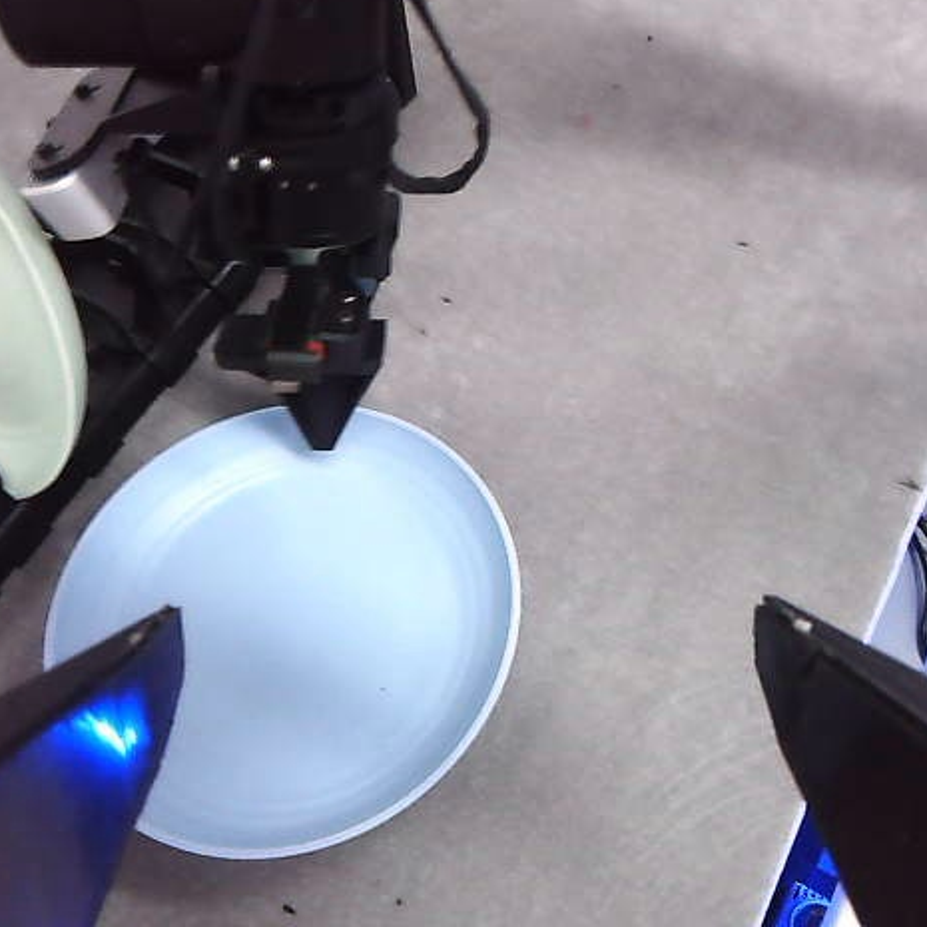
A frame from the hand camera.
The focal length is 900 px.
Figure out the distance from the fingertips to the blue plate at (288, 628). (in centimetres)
~29 cm
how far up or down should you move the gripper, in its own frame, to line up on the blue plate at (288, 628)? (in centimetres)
down by 14 cm
